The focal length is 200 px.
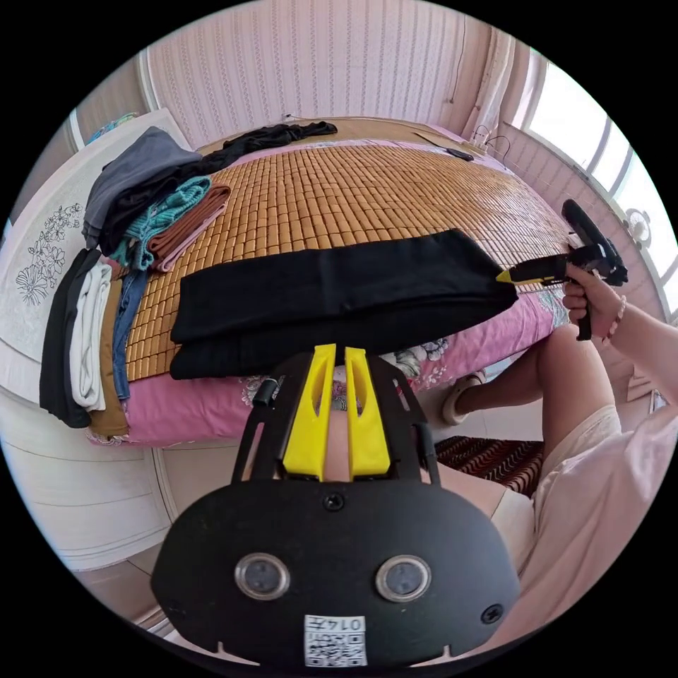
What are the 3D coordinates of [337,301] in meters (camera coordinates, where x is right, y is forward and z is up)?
(-0.005, 0.302, 0.067)

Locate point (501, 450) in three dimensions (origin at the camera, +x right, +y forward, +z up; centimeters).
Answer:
(44.6, 39.4, -29.1)

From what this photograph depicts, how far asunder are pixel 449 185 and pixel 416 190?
0.203 meters

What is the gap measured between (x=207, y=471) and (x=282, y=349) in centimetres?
96.3

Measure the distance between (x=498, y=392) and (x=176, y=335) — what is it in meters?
0.928

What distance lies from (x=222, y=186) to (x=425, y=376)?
71.0 cm

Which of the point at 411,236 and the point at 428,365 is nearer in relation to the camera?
the point at 428,365

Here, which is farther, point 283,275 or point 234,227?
point 234,227

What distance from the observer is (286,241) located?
1.329 ft

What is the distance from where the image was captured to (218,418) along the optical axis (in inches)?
11.87

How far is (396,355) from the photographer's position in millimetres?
324

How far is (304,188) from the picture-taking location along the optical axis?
497 mm

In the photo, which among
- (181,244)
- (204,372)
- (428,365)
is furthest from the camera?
(181,244)

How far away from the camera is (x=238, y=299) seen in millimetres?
308

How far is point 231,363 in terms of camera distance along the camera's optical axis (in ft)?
0.934

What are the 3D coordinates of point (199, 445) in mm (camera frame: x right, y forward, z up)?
(-717, 778, -509)

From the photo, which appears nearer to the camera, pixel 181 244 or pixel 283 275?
pixel 283 275

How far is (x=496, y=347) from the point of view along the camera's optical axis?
0.350 m

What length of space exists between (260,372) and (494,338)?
0.453 m

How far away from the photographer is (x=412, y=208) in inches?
18.63

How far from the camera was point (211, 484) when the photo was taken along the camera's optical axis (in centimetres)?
72.2

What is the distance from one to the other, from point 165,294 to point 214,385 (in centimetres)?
30.2

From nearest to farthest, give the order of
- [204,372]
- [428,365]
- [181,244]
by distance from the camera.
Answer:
1. [204,372]
2. [428,365]
3. [181,244]
